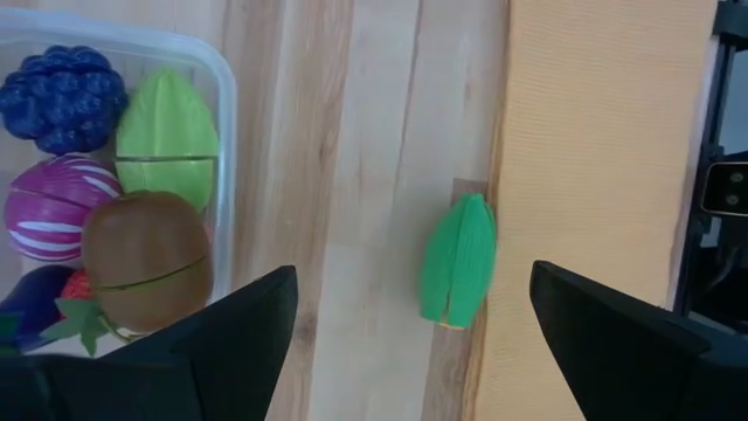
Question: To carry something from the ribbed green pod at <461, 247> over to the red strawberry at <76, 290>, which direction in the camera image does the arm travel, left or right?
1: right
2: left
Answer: 2

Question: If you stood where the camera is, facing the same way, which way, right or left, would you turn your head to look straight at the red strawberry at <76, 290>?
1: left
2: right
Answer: 1

